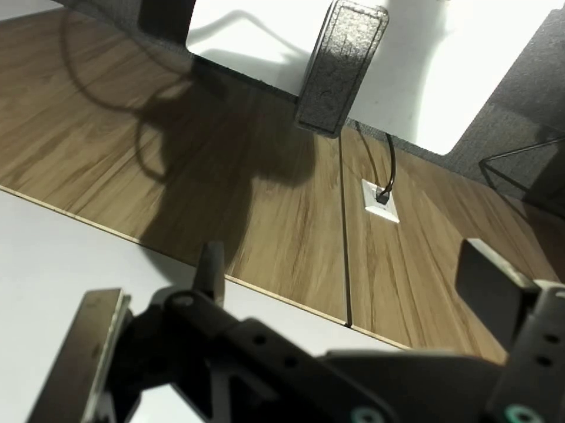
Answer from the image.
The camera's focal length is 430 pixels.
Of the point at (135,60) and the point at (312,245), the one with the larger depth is the point at (135,60).
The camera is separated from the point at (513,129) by 1.27 metres.
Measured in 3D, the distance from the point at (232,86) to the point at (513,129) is 0.84 metres.
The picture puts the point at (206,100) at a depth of 1.18 metres.
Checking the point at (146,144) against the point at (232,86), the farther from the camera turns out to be the point at (232,86).
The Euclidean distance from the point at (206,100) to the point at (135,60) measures 0.26 metres.
